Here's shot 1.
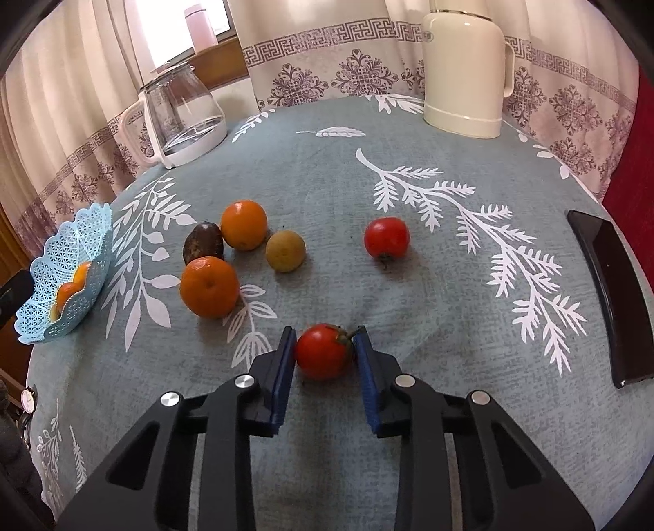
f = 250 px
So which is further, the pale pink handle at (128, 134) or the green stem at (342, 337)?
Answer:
pale pink handle
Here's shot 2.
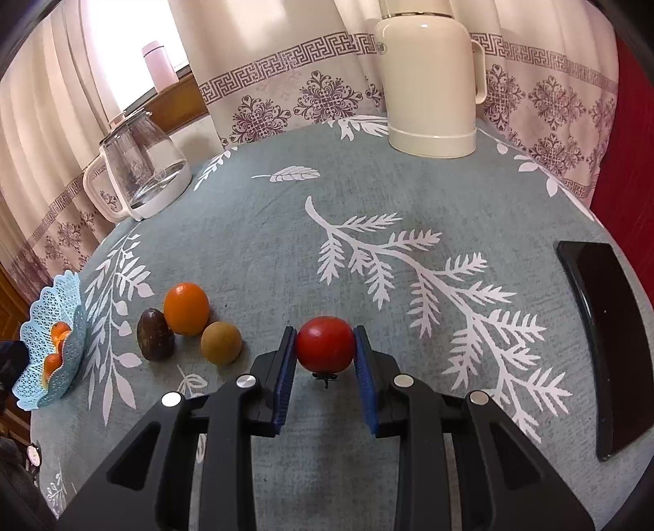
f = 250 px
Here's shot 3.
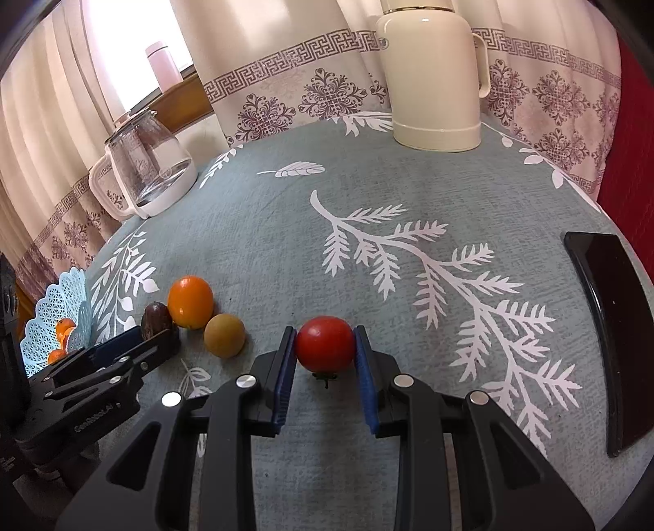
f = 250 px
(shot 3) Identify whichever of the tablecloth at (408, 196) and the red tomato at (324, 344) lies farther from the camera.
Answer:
tablecloth
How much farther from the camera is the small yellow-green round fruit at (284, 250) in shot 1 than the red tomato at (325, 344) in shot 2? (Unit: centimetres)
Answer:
5.3
